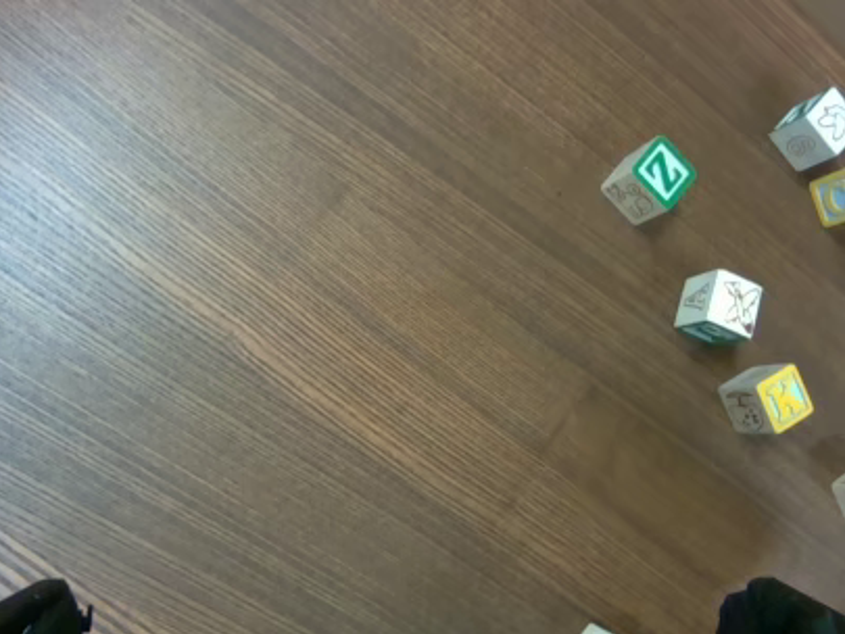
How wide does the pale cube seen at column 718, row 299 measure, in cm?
3.8 cm
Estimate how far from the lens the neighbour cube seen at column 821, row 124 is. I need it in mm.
385 mm
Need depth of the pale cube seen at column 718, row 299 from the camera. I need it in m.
0.358 m
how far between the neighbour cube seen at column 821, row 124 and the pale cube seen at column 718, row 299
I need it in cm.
12.9 cm
